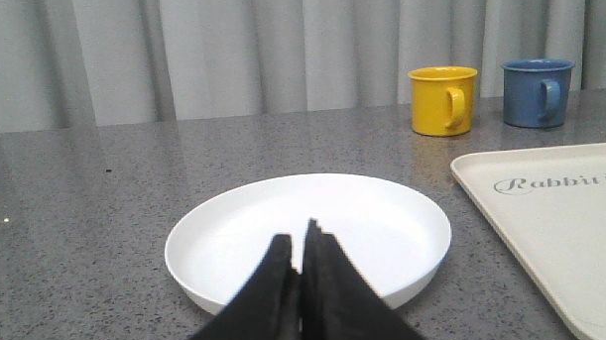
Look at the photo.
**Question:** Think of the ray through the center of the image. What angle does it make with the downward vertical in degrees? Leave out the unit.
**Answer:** 70

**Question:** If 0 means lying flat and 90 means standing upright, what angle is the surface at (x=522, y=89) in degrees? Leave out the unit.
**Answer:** 87

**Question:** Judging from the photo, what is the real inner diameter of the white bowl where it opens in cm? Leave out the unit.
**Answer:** 17.5

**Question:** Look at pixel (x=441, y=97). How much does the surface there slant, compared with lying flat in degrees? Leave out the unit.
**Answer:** 84

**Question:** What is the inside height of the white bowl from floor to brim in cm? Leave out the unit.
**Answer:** 2.0

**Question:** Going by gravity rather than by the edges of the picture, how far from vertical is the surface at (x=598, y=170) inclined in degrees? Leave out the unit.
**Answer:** 89

